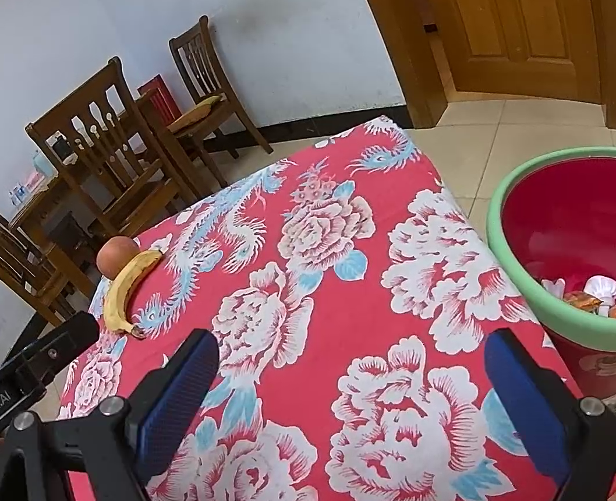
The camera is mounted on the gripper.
Q: Pixel [68, 243] is how far from the camera?
(1) 0.976m (2) 1.515m
A: 2
Q: From where this photo was taken, how far away is pixel [445, 268]?
(1) 0.128m (2) 0.028m (3) 0.276m (4) 0.059m
A: 3
Q: Pixel [70, 346] — depth?
(1) 0.271m (2) 0.147m (3) 0.080m
A: 2
